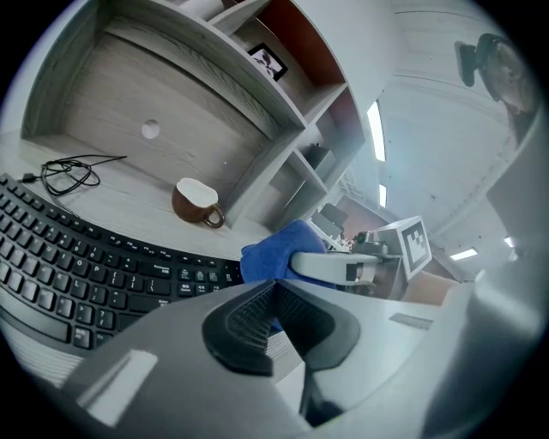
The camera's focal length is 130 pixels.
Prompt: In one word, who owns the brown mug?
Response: Unknown

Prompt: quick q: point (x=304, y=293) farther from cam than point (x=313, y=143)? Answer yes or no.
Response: no

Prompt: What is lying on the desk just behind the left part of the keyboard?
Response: A coiled black cable

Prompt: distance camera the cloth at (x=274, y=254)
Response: 154 millimetres

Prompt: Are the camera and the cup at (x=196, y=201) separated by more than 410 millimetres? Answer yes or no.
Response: no

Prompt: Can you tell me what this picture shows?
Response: A wide-angle view from a gripper over a desk with a black keyboard, a brown mug, a black cable and a blue cloth, with wooden shelves behind and an office-like room to the right.

